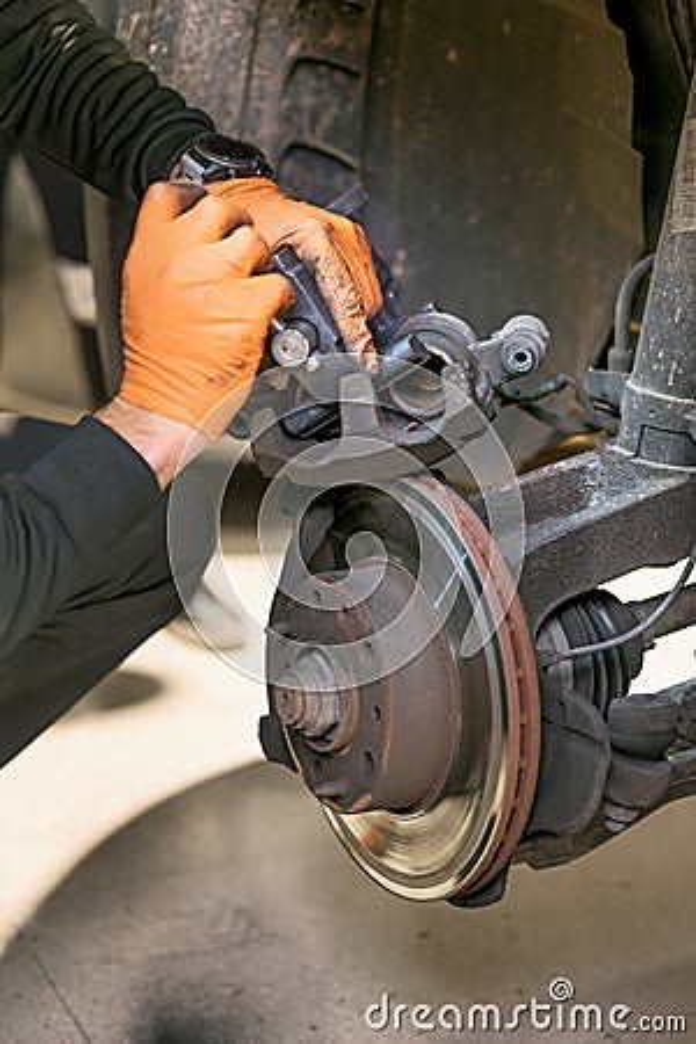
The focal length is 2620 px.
- Give me a length estimate for the brake rotor. Round it.
- 1ft.
